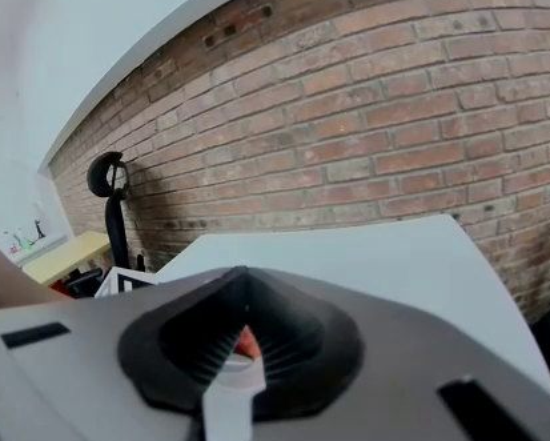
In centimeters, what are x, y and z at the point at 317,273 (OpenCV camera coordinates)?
(9.4, 11.9, 45.3)

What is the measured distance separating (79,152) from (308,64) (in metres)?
1.443

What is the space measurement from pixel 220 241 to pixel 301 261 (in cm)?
32.2

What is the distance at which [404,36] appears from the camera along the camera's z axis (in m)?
0.293

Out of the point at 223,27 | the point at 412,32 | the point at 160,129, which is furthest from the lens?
the point at 160,129

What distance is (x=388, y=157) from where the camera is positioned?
445 millimetres

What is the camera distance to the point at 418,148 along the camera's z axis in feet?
1.345

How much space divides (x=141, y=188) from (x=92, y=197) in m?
0.652

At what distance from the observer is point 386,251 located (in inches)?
17.14

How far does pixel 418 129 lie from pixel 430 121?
0.116 feet

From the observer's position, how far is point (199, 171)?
64.1cm

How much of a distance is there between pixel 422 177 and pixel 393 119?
164mm

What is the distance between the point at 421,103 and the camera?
0.358 meters

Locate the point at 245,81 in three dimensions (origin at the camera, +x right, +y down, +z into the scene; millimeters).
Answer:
(-76, -369, 453)

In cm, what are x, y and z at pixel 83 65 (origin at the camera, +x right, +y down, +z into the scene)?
(-75.6, -55.3, 43.0)

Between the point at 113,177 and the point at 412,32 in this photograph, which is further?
the point at 113,177

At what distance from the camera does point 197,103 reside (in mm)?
523

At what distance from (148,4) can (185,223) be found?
765mm

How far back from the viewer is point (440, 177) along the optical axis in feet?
1.394

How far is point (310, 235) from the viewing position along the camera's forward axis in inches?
23.28

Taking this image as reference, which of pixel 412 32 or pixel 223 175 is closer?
pixel 412 32

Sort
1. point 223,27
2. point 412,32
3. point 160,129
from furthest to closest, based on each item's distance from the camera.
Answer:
point 160,129, point 223,27, point 412,32

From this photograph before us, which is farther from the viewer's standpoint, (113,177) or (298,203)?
(113,177)
